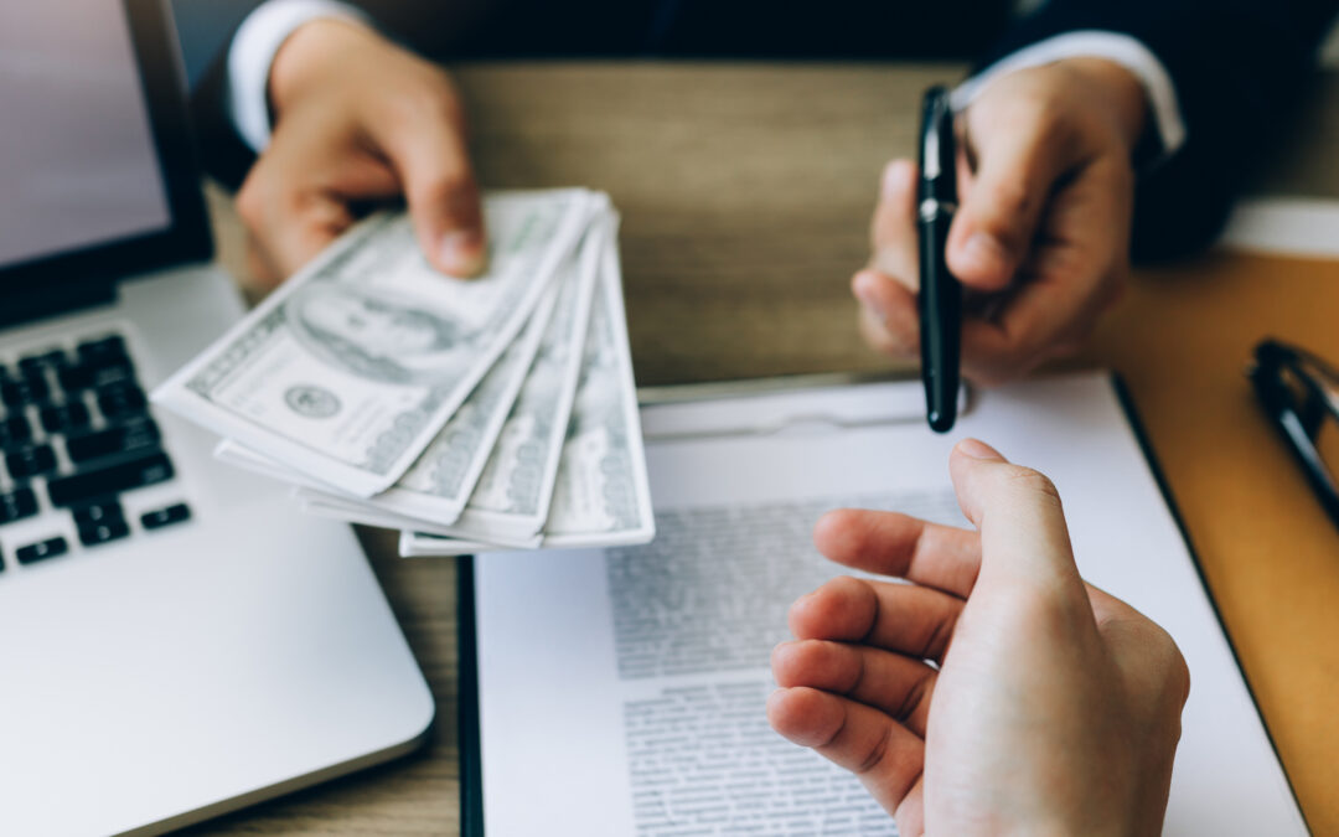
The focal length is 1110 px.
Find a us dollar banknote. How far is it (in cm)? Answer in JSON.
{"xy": [375, 346], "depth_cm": 36.6}
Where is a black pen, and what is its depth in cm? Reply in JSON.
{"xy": [935, 263], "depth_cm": 36.4}
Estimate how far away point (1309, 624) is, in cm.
33.7
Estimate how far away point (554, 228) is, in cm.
40.7
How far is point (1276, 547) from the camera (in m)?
0.355
